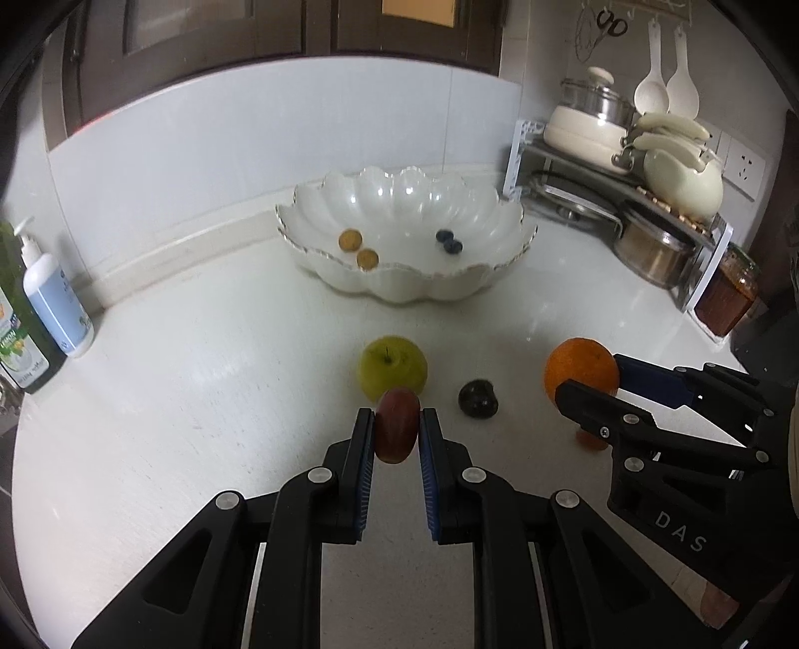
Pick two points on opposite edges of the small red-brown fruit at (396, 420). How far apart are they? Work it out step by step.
Real size ~ 3.1 cm
Edge pixels: (393, 464), (399, 387)
Size in the image = sqrt((399 - 393)**2 + (464 - 387)**2) = 77 px
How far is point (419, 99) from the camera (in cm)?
36.4
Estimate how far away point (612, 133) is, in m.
0.312
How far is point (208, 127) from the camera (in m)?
0.252
